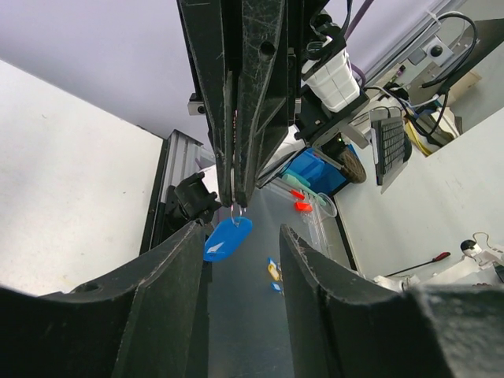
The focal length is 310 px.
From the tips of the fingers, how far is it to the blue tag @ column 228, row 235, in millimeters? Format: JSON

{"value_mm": 28}

